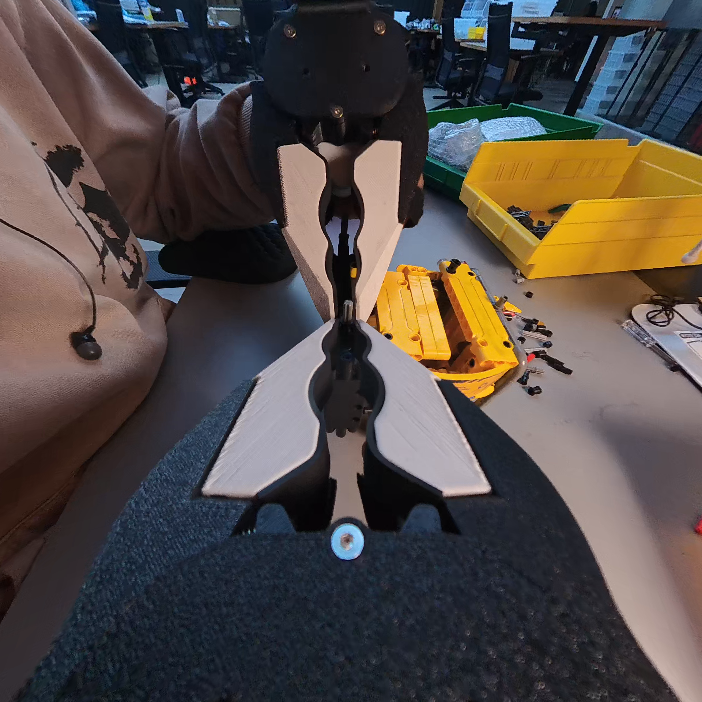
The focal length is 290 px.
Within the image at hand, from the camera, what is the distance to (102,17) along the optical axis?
2.326 metres

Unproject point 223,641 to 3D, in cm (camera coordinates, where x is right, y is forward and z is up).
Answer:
(-1.8, 4.1, -4.0)

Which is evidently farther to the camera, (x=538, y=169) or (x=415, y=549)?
(x=538, y=169)

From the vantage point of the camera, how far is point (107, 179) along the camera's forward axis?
0.297m

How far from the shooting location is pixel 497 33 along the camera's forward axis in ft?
8.428

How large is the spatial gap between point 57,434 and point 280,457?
0.697ft

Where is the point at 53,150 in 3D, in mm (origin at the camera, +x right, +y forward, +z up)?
(-238, 235, 160)

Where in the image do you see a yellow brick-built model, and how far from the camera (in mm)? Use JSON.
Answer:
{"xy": [437, 323], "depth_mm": 182}

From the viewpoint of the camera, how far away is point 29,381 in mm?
167

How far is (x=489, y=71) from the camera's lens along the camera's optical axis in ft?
9.208

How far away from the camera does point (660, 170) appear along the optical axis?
17.60 inches

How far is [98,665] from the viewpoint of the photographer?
39 mm

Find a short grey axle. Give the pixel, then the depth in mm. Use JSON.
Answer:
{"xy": [347, 308], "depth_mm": 152}

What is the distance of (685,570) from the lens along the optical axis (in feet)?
0.584

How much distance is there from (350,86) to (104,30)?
386.1cm

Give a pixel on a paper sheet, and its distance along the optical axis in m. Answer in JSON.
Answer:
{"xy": [679, 342], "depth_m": 0.297}

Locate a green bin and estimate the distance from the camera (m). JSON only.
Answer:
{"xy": [512, 117], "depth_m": 0.594}

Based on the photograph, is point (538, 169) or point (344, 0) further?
point (538, 169)

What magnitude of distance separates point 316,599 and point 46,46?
1.320 feet

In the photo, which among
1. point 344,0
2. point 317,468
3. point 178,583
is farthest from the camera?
point 344,0

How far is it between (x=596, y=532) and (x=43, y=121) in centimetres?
49.4
